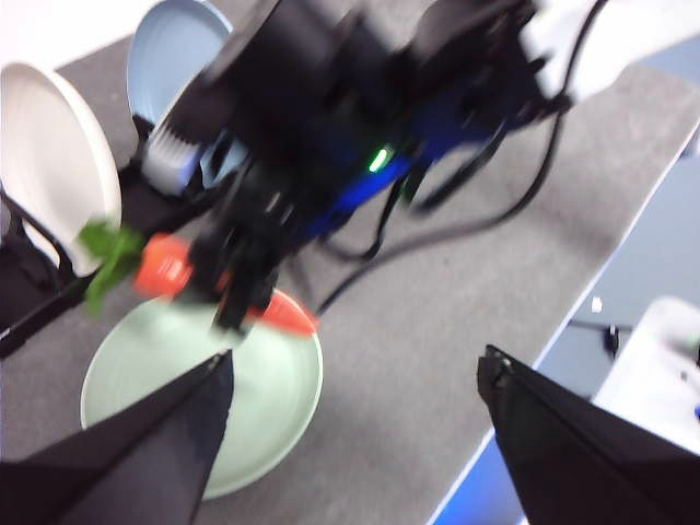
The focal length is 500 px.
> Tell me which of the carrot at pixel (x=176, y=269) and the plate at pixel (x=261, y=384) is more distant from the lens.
The more distant is the plate.
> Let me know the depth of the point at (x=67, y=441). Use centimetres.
Its depth is about 8.5 centimetres.
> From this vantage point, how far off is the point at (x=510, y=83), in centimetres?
Estimated at 23.4 centimetres.
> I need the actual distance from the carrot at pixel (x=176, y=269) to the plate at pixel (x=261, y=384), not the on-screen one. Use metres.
About 0.184 metres.
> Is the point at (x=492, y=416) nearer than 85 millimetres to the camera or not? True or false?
False
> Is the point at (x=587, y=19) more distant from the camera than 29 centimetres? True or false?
False
